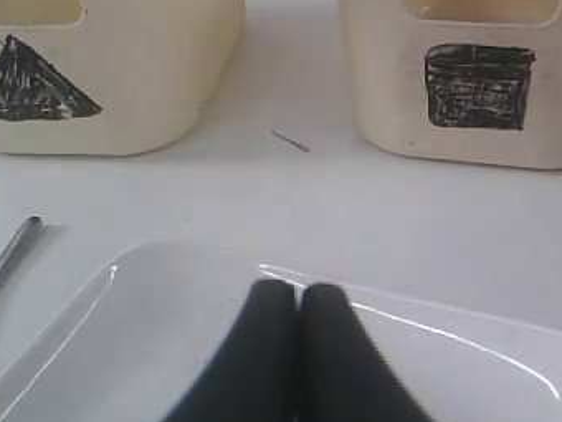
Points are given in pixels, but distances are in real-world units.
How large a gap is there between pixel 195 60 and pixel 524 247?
214 millimetres

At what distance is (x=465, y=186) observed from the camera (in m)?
0.42

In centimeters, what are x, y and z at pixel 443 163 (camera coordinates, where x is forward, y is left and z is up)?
(44.4, -8.9, 2.6)

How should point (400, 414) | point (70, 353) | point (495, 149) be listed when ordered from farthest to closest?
point (495, 149)
point (70, 353)
point (400, 414)

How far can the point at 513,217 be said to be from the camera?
0.40 metres

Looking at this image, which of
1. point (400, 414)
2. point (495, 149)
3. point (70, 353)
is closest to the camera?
point (400, 414)

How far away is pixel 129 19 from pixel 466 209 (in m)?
0.20

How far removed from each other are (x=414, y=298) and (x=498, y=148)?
0.354 ft

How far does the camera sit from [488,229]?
396mm

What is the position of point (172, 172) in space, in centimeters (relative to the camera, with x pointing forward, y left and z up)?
(46.1, 6.1, 2.2)

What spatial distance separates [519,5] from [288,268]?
0.29m

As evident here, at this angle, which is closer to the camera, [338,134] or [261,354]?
[261,354]

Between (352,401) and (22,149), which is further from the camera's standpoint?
(22,149)

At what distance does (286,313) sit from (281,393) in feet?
0.06

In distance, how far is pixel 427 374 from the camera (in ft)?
1.07

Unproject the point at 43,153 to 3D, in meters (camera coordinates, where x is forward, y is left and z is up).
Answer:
(0.482, 0.139, 0.034)

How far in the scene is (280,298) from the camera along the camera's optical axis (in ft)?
0.36

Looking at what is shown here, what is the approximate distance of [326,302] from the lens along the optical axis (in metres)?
0.11

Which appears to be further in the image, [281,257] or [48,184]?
[48,184]

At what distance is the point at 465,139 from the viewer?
0.43m

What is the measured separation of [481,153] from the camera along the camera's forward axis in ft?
1.41

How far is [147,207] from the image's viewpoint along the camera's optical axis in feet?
1.44

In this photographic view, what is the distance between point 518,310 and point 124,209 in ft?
0.68
